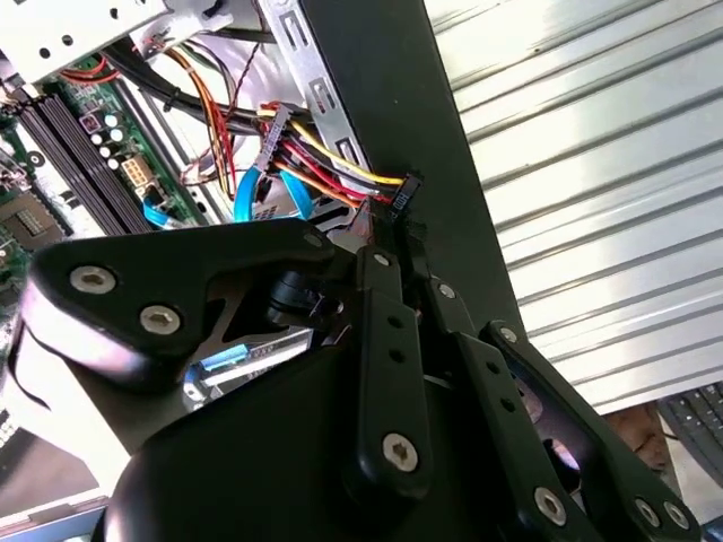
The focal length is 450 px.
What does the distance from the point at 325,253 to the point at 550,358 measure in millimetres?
389

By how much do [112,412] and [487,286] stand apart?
6.09 inches

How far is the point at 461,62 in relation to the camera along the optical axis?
12.06 inches

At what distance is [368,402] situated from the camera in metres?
0.069

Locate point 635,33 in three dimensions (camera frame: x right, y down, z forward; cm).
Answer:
(18.6, -15.9, 29.8)

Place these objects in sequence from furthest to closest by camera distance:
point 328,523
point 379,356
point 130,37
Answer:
point 130,37
point 379,356
point 328,523

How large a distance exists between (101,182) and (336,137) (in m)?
0.240

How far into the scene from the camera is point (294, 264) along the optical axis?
0.337 ft

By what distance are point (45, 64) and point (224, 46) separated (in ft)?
0.526

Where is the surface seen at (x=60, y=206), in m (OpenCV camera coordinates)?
(-0.227, -0.047, 0.335)

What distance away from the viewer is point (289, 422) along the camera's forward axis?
0.224 ft

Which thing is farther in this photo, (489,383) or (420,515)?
(489,383)

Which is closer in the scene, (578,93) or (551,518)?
(551,518)

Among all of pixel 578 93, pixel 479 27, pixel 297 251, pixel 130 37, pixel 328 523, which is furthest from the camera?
pixel 578 93

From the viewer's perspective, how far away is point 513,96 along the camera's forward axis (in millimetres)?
318

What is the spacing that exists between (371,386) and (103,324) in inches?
1.62

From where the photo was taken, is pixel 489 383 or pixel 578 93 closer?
pixel 489 383

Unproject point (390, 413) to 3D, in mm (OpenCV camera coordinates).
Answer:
(5, 22, 69)

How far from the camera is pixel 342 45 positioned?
145 mm

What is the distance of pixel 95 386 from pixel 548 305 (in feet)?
1.314

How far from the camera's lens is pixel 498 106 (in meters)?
0.322

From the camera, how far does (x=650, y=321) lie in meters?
0.413

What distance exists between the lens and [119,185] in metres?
0.324
